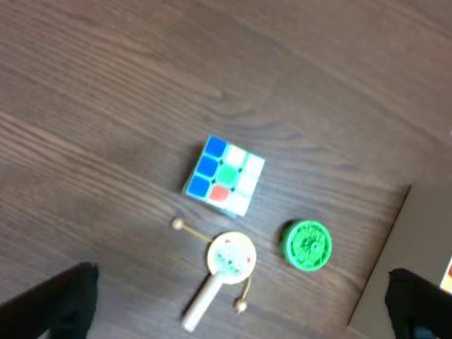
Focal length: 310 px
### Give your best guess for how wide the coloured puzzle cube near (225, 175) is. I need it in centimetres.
5.6 centimetres

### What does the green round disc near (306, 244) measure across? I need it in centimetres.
5.5 centimetres

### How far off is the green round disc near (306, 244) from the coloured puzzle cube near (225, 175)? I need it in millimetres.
119 millimetres

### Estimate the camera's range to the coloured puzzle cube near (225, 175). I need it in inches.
10.6 inches

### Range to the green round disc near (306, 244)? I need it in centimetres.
31.8 centimetres

